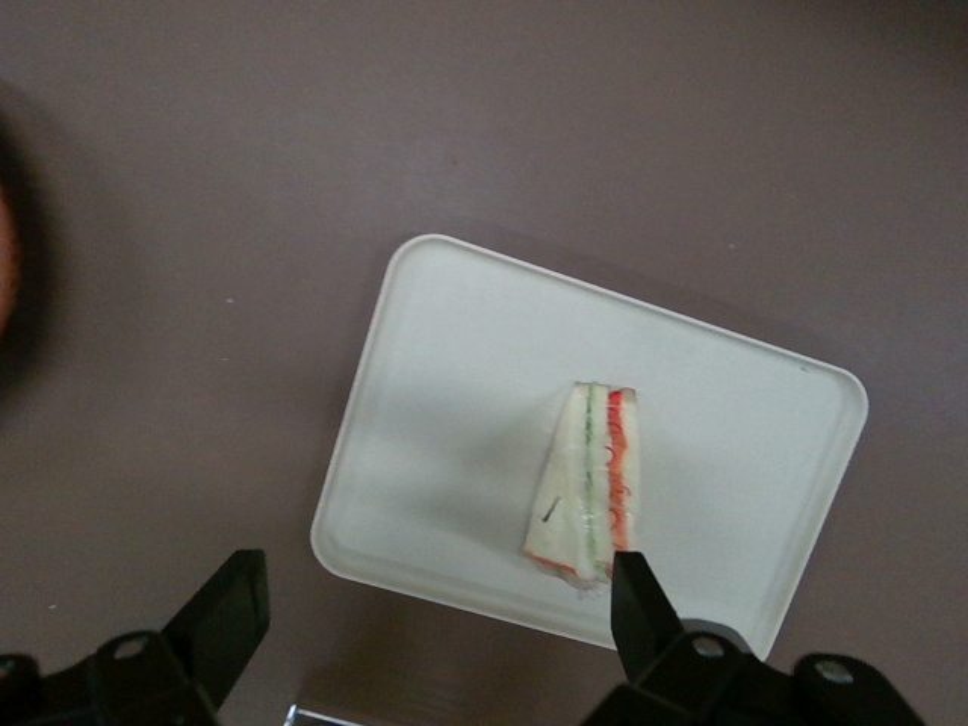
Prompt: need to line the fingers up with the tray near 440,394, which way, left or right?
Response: Left!

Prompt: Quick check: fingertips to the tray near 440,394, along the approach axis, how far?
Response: Looks like 27.5 cm.

